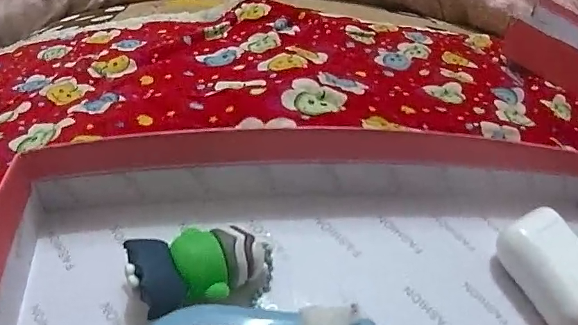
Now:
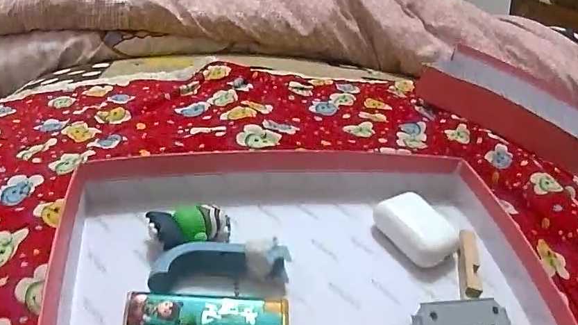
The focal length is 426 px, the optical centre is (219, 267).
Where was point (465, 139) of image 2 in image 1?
[565, 114]
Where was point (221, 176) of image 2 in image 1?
[259, 168]
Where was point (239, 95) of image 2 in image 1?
[283, 39]
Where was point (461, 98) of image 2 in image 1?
[556, 63]
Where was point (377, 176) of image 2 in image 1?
[496, 175]
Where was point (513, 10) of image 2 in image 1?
out of view
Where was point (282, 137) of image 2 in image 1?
[348, 98]
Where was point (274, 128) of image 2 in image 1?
[334, 85]
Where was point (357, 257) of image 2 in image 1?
[476, 323]
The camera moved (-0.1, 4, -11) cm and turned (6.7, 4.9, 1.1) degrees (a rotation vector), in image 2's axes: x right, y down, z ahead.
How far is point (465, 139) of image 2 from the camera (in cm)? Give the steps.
Match in image 1: (565, 114)
Lens distortion: too large to triangulate
Estimated depth ≈ 42.5 cm
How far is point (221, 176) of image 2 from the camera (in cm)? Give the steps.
Match in image 1: (259, 168)
Lens distortion: small
With the camera's turn undone = (259, 168) rotated by (-6.7, -4.9, -1.1) degrees = (221, 219)
Disparity in y = 219 - 176 = 43 px
Pixels from centre = 219 - 267 = -48 px
Depth = (focal length * move down - pixels from centre * move ahead) / disparity = (426 * 4 - (-48) * (-11)) / 43 = (1704 - 528) / 43 = 1176 / 43 = 27.3 cm
